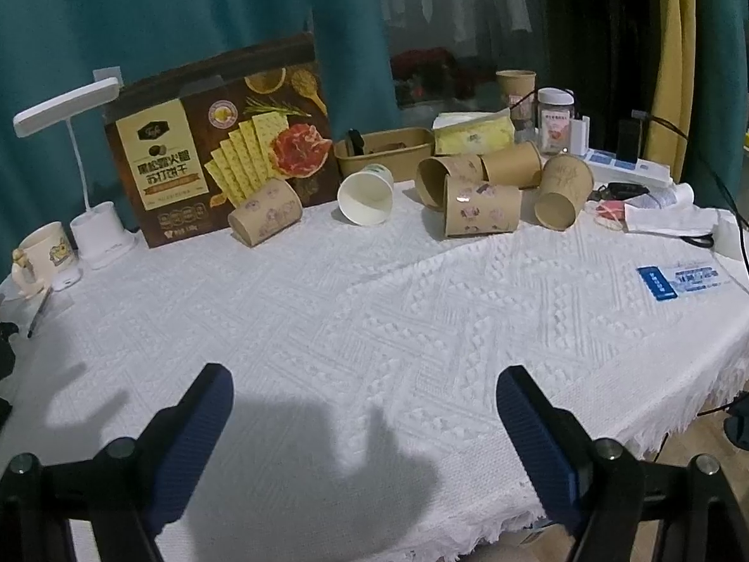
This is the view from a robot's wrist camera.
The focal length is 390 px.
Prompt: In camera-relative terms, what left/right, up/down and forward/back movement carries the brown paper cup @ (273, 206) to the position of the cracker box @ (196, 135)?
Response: Left: 12.1 cm, up: 11.0 cm, back: 0.4 cm.

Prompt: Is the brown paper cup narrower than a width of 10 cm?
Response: Yes.

